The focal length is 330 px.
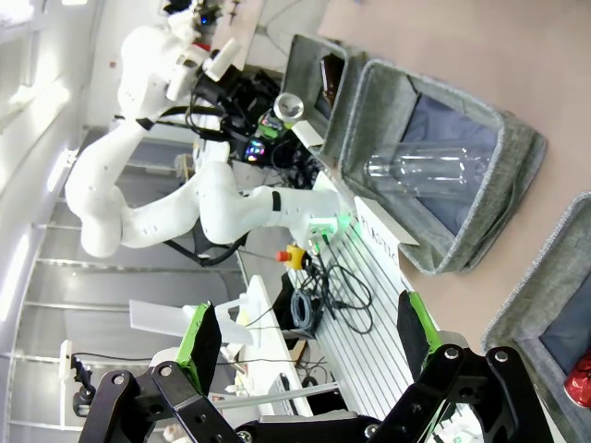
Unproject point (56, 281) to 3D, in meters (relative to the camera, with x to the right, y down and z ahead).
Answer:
(-2.451, 0.539, 2.814)

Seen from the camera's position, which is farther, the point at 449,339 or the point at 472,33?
the point at 472,33

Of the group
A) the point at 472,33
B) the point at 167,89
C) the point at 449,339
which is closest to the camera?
the point at 449,339

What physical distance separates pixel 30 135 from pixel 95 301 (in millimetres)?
1910

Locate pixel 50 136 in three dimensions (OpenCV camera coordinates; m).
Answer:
(-3.003, -1.129, 3.234)

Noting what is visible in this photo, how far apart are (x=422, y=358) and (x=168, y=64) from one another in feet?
1.938

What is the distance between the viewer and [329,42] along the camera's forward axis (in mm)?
624

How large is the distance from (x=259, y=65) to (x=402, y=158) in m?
1.475

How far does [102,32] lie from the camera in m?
3.951

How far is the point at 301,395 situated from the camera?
90.4cm

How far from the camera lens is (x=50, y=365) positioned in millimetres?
2244

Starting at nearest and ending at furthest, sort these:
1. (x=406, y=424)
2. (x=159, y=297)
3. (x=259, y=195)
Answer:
(x=406, y=424)
(x=259, y=195)
(x=159, y=297)

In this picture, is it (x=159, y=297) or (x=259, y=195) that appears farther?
(x=159, y=297)

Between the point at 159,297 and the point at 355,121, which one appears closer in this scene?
the point at 355,121

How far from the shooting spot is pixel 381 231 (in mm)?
493

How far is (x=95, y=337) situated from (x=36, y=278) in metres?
0.925

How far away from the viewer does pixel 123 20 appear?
3.972 metres

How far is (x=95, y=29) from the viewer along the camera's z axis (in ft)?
12.635

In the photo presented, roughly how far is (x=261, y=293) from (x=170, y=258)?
277.8 centimetres

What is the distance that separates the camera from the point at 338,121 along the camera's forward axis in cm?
61.4

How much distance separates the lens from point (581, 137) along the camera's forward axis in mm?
280

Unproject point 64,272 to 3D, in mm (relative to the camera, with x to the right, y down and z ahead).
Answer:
(-2416, 462, 2913)

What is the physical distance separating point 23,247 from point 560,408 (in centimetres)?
390.1
